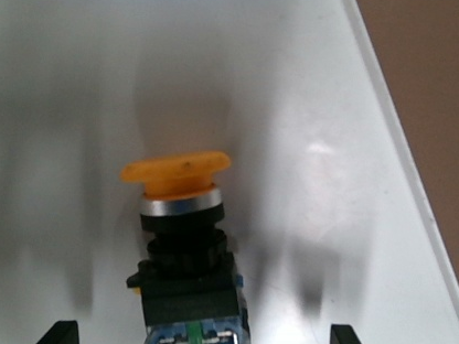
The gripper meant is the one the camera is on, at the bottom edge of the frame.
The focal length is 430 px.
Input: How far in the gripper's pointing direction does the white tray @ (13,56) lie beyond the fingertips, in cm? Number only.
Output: 1.6
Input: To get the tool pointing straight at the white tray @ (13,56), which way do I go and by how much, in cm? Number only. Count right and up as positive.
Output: [-7.7, 10.7]
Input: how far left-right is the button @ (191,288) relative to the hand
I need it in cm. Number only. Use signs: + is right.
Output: -0.5
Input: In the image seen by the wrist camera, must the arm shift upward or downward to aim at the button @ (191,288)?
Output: up
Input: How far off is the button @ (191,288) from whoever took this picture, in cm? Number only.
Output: 15.1
